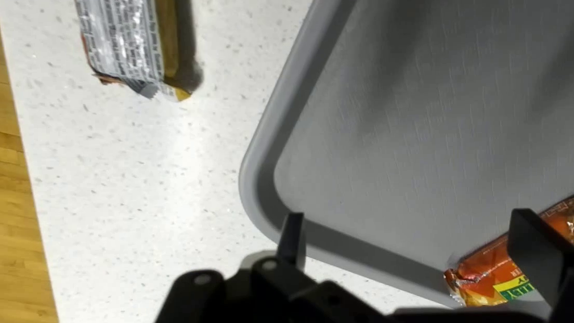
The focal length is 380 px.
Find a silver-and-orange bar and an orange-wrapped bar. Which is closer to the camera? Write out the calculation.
Silver-and-orange bar: pixel (124, 39), depth ≈ 17.8 cm
Orange-wrapped bar: pixel (488, 276), depth ≈ 27.2 cm
Comparison: 17.8 < 27.2
Closer: silver-and-orange bar
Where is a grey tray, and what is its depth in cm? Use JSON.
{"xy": [426, 135], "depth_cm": 23.5}
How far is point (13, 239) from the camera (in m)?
1.477
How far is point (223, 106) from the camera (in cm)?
22.7
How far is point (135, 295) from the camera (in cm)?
32.3
